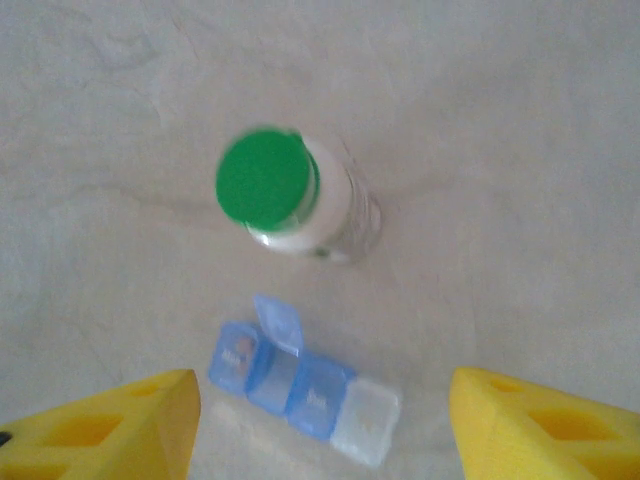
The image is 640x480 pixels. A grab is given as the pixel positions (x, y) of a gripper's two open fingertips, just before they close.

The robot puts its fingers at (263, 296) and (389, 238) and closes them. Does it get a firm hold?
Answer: No

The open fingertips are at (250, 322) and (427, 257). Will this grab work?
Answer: No

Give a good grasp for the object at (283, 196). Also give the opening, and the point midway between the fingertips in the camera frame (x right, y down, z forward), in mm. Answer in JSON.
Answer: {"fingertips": [[263, 267], [337, 125]], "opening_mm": 71, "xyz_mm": [-7, -19, 174]}

